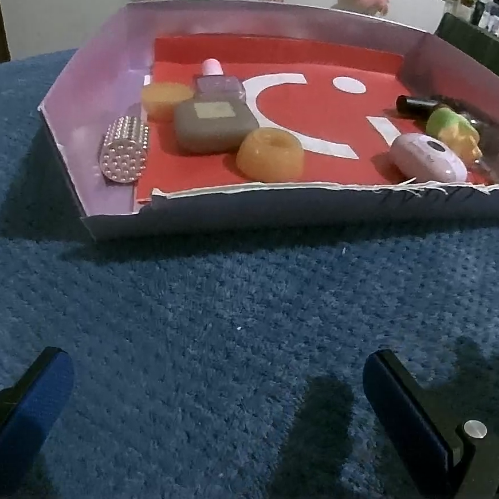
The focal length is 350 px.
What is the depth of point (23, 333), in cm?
12.4
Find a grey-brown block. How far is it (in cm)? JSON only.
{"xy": [213, 126], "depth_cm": 18.9}
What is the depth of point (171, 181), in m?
0.181
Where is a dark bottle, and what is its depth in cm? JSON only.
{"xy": [418, 105], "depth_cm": 24.5}
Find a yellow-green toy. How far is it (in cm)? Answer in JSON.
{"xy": [454, 129], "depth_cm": 19.2}
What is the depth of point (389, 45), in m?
0.289
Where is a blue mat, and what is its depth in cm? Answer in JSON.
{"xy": [189, 333], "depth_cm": 13.0}
